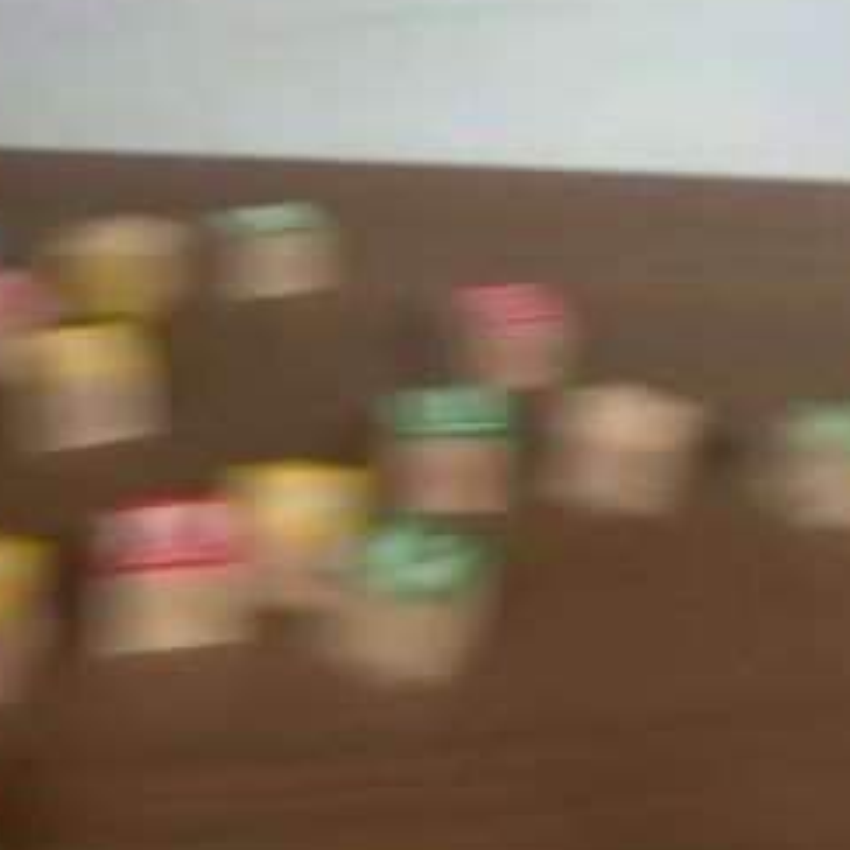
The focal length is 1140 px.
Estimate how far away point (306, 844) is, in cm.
26.8
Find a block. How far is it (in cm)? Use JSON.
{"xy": [173, 575], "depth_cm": 30.4}
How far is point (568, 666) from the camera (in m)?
0.324
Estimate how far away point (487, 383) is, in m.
0.441
